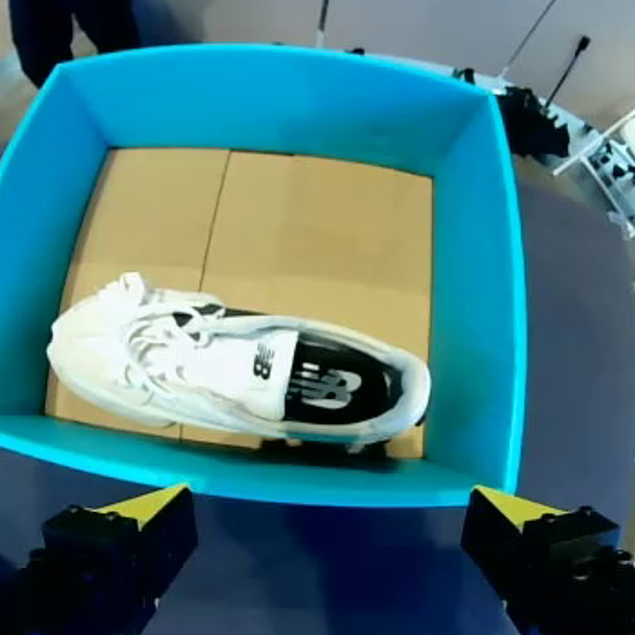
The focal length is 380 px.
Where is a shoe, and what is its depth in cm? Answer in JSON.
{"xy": [158, 356], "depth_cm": 22.5}
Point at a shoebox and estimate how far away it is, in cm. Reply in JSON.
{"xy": [316, 129], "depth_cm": 30.8}
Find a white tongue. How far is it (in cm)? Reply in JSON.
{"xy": [240, 369], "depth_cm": 21.7}
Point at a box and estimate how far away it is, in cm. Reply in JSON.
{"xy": [247, 98], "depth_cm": 26.7}
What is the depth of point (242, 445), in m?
0.305
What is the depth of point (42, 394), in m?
0.281
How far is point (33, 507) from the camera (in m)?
0.270
